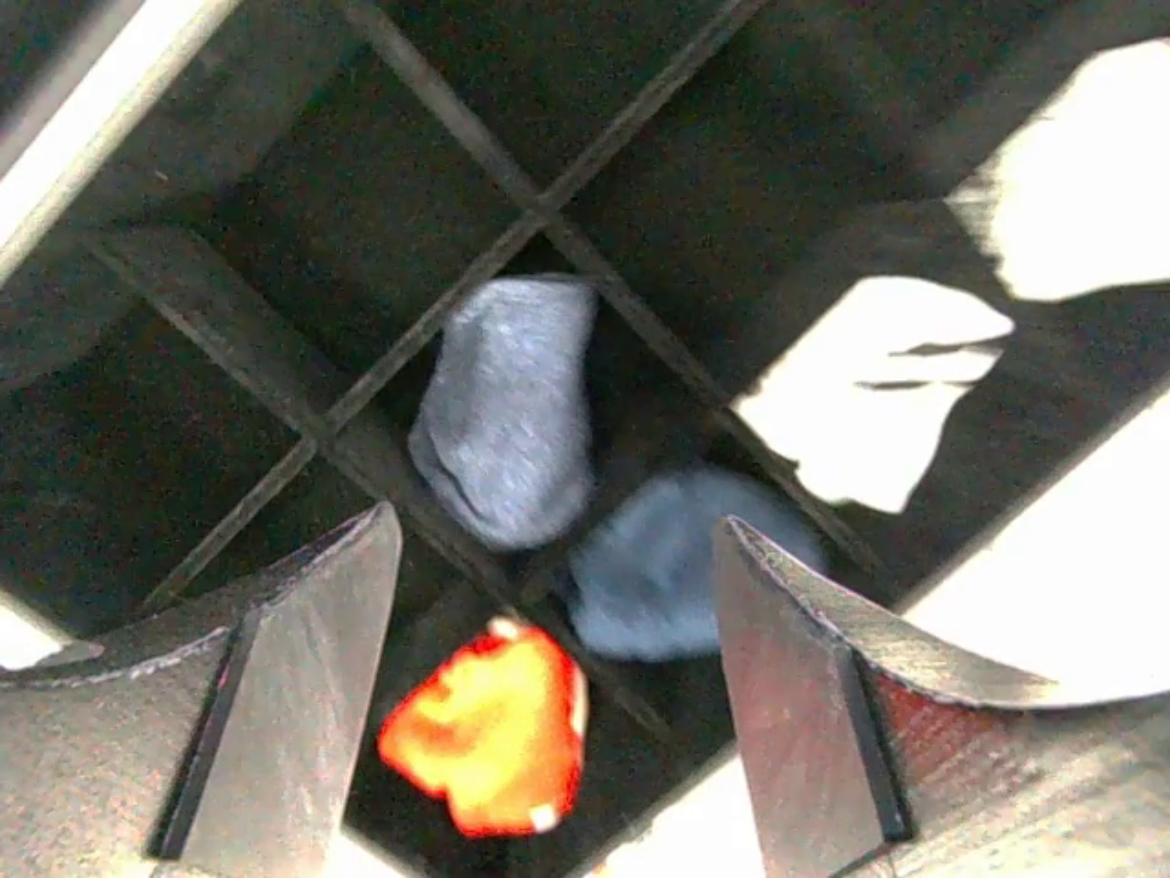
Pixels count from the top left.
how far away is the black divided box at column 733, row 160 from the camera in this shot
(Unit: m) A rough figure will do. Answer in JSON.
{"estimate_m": 0.23}
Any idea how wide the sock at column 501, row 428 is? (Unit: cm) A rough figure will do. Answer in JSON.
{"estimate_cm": 5}
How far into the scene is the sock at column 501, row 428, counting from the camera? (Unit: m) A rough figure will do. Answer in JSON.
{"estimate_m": 0.21}
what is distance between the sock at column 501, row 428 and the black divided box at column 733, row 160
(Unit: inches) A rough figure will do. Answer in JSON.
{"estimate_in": 5}
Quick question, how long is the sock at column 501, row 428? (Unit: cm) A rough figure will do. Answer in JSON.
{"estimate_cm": 8}
